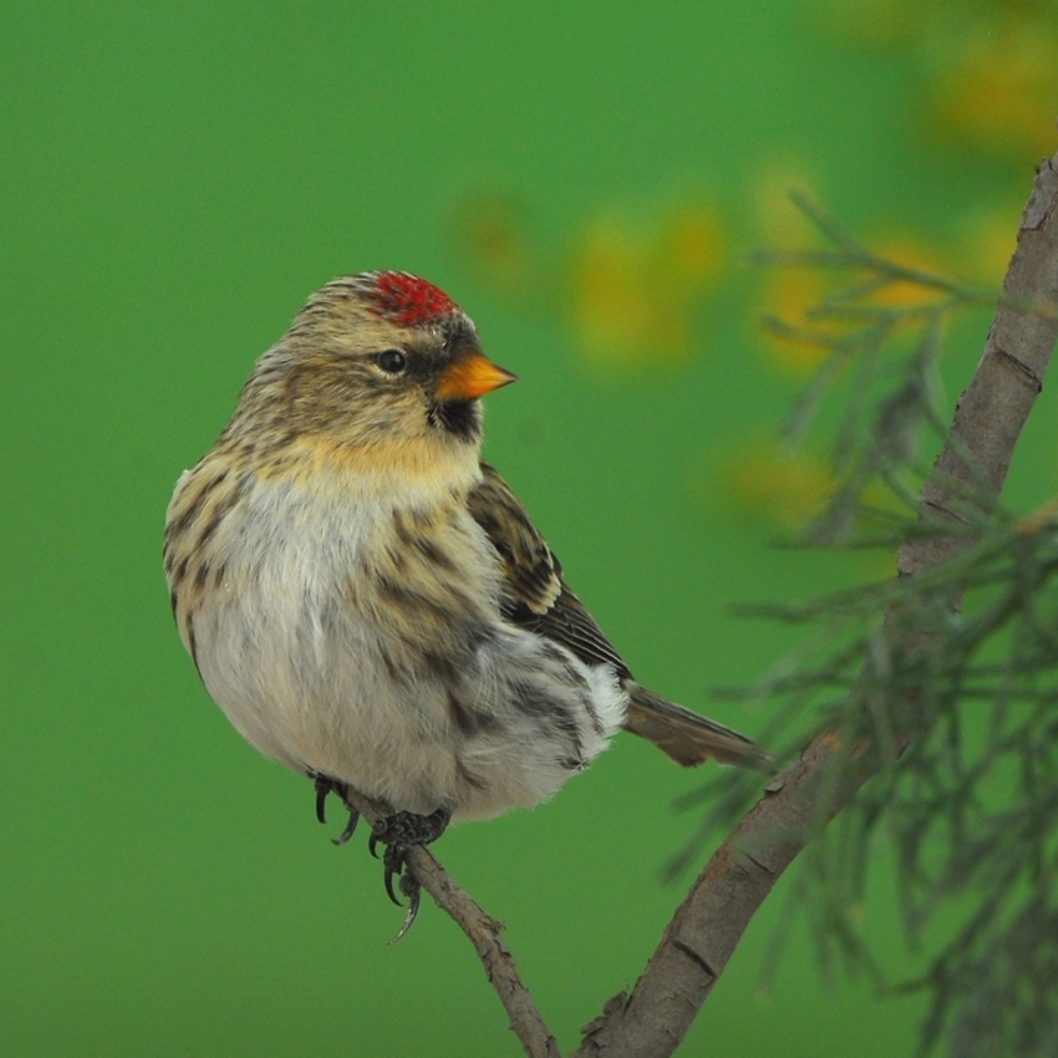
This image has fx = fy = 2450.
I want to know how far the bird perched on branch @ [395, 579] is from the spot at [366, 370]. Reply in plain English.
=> 0.023 m
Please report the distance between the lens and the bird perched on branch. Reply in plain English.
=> Estimated at 0.266 m.
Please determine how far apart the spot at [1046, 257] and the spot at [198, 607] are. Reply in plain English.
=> My estimate is 0.101 m.
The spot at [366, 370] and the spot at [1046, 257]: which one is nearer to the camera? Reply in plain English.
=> The spot at [1046, 257] is nearer the lens.
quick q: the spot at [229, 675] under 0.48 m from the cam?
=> Yep.
